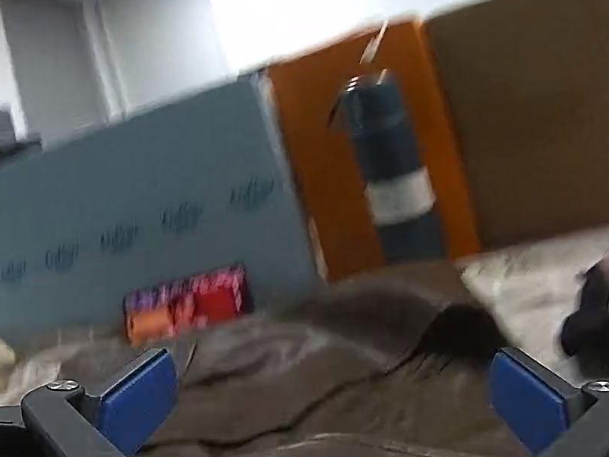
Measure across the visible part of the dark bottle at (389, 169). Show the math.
Actual size ≈ 6.2 cm
Opposite edges: (362, 178), (420, 160)
Size in pixels = √((420 − 362)² + (178 − 160)²) = 61 px
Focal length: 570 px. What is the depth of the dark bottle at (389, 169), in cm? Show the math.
Distance from the camera = focal length × actual size / size in pixels = 570 × 6.2 / 61 = 57.9 cm
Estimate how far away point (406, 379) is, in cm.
35.8
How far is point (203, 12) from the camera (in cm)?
416.4
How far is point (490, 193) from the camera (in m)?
0.62
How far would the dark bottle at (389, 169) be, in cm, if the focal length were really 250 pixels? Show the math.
Distance from the camera = focal length × actual size / size in pixels = 250 × 6.2 / 61 = 25.4 cm
